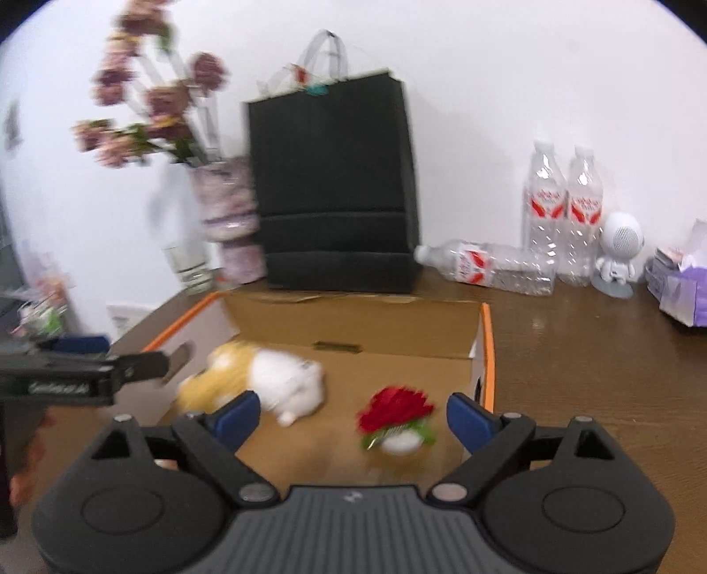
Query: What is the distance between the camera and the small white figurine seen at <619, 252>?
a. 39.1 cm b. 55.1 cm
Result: a
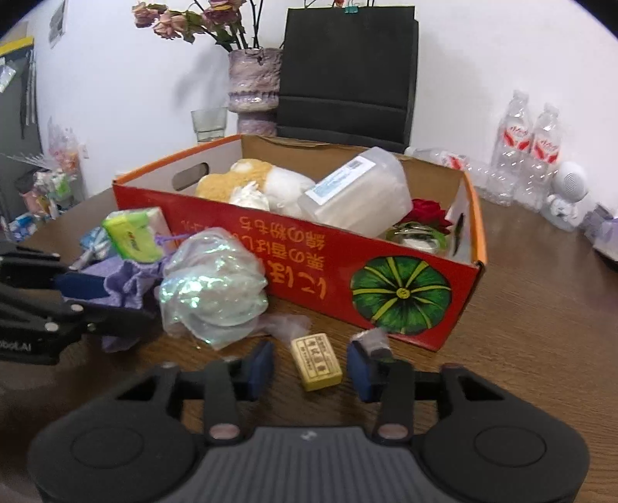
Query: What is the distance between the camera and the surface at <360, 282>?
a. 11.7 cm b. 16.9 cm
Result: b
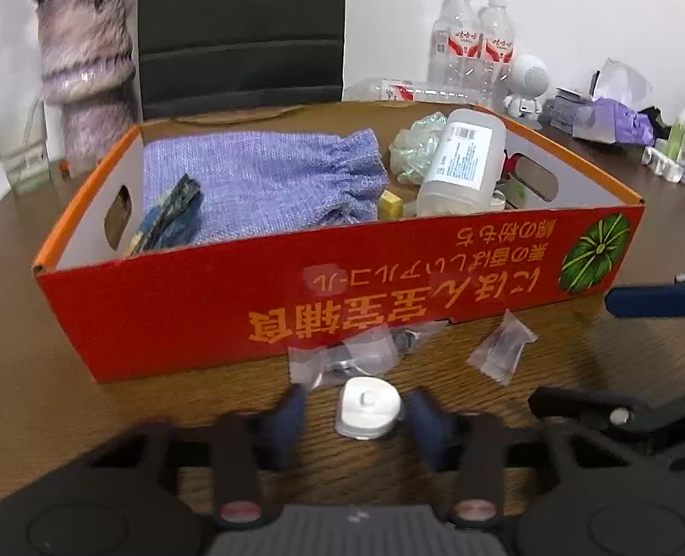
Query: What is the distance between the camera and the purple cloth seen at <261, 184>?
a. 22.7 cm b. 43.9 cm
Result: a
